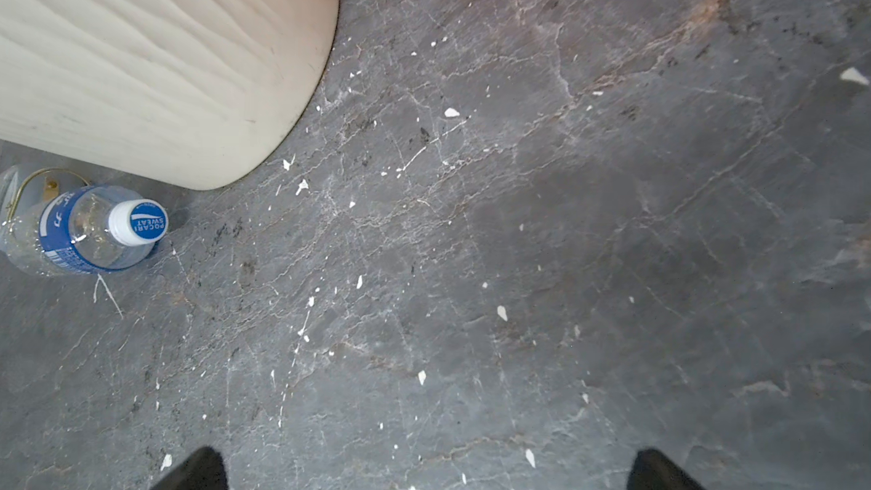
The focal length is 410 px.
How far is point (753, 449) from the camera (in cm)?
13.9
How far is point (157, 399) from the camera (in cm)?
30.0
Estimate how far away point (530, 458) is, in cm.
17.2
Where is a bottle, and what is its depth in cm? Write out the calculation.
Pixel: (92, 231)
Edge pixels: (74, 189), (80, 272)
Span in the image = sqrt((80 - 74)^2 + (272 - 189)^2) = 83 px
Actual span: about 5.7 cm
Depth = focal length * actual span / span in the image = 410 * 5.7 / 83 = 28.2 cm
